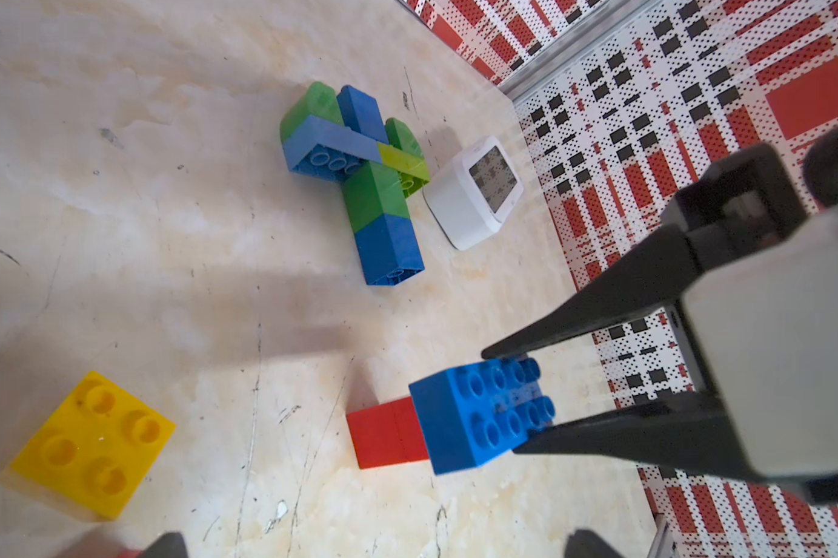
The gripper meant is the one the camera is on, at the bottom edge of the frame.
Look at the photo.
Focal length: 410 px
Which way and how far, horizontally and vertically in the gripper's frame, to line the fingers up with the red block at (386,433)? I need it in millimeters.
6 right and 69 down
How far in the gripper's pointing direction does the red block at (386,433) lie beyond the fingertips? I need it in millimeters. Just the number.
119
